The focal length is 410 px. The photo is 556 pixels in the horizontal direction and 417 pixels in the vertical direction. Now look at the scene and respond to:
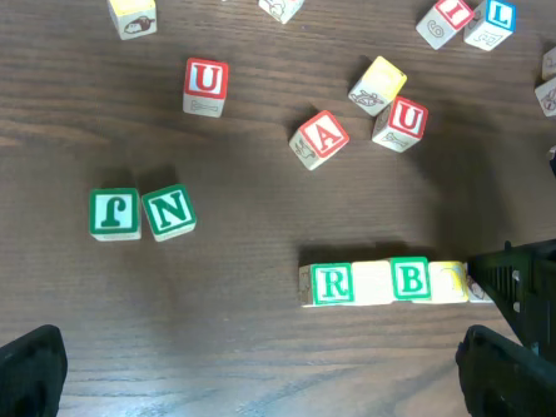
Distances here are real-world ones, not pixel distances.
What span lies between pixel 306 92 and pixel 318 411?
24.8 cm

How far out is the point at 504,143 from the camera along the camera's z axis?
381 millimetres

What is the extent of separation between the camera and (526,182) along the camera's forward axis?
1.238 ft

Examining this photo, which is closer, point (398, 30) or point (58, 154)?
point (58, 154)

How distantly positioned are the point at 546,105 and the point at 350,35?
20.1 centimetres

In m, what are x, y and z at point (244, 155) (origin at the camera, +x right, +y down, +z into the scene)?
(-0.026, -0.041, 0.318)

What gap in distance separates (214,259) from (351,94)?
179mm

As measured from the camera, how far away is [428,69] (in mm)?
378

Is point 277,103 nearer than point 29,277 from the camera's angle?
No

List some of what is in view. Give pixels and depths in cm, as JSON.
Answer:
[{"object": "yellow block", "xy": [450, 281], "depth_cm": 30.2}]

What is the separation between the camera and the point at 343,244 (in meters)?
0.323

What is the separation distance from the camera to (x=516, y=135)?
38.6 centimetres

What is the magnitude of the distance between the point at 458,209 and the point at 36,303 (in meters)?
0.333

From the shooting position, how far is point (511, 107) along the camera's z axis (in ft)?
1.286

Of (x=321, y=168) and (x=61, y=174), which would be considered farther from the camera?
(x=321, y=168)

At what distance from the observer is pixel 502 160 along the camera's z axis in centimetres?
37.6

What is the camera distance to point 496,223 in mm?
360

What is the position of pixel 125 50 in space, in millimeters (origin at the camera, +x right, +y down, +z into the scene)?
(-120, -124, 313)
